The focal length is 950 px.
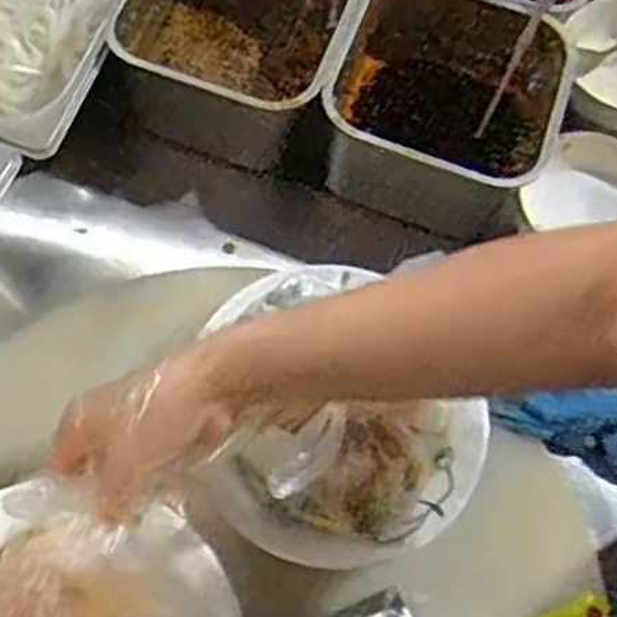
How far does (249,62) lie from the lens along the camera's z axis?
2.438ft

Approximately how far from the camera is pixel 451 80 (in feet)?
2.454

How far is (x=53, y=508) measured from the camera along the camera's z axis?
0.526 meters

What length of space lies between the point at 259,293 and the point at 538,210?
24.8cm

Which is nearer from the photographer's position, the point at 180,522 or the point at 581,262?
the point at 581,262

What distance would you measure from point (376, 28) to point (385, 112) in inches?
2.67

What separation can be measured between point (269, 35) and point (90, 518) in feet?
1.383

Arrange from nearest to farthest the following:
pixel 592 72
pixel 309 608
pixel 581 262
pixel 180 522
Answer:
pixel 581 262, pixel 180 522, pixel 309 608, pixel 592 72

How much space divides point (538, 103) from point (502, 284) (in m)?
0.317

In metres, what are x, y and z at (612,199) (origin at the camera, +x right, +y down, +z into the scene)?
(0.227, -0.082, 0.723)

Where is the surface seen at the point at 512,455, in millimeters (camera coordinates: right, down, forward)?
(135, 97, 653)

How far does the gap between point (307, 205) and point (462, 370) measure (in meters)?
0.305

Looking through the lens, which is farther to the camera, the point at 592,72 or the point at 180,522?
the point at 592,72

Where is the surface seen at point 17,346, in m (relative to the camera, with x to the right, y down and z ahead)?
(-0.200, 0.026, 0.647)

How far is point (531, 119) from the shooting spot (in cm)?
72.6

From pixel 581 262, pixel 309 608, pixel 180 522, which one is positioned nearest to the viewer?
pixel 581 262

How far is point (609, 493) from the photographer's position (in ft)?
2.212

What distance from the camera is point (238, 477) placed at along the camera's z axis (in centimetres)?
57.2

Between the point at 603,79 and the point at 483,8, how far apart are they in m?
0.124

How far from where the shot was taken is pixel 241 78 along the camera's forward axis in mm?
728

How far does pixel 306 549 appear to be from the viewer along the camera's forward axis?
577mm

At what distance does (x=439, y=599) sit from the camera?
61.9cm
